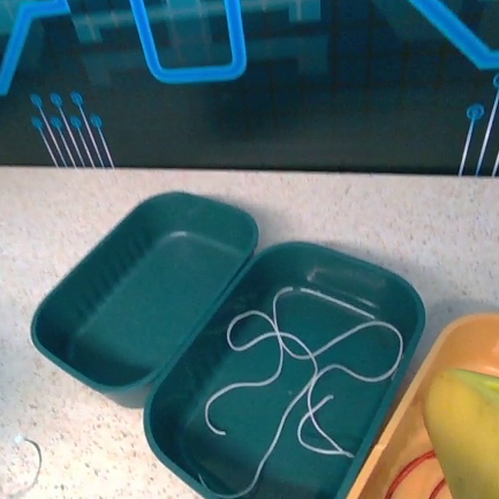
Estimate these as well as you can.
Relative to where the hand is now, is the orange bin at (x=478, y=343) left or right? Right, as far as I can tell.
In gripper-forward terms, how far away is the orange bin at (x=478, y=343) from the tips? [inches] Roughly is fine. 9 in along the approach axis.
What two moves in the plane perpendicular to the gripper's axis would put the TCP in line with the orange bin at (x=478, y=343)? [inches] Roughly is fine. It's 9 in right and 7 in down.
